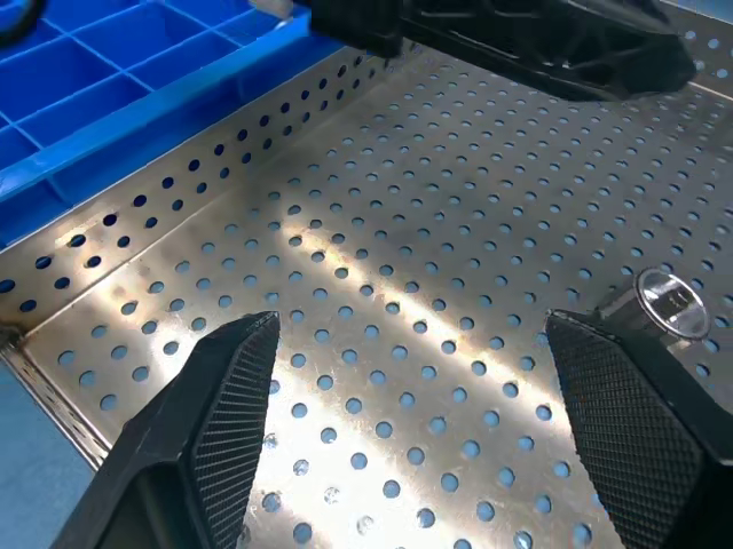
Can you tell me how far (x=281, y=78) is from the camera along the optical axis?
0.244 metres

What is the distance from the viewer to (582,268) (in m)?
0.231

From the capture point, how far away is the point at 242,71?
21.8 centimetres

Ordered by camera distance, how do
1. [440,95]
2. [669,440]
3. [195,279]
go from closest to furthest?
1. [669,440]
2. [195,279]
3. [440,95]

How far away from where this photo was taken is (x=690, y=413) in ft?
0.206

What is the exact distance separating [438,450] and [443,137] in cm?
18.9

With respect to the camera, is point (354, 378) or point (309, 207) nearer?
point (354, 378)

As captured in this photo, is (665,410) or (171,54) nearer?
(665,410)

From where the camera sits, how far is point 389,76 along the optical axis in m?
0.316

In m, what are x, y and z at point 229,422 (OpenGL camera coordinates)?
(-0.020, -0.024, -0.071)

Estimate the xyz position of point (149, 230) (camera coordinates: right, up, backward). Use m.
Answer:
(-0.101, 0.020, -0.219)

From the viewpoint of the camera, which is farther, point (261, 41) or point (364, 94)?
point (364, 94)

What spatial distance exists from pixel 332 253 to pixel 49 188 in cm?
12.1

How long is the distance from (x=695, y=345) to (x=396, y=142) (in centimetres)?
18.9

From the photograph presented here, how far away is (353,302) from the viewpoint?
212mm

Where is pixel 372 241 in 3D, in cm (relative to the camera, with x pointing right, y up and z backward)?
(0.7, 1.6, -23.3)

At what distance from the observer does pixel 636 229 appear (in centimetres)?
24.9

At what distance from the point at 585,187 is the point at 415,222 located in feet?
0.357

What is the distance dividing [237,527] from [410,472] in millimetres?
110

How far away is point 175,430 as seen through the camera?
6.2cm

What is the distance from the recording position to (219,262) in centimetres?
22.1

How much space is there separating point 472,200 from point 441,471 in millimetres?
146

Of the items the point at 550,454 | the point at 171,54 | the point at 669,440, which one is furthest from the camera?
the point at 171,54
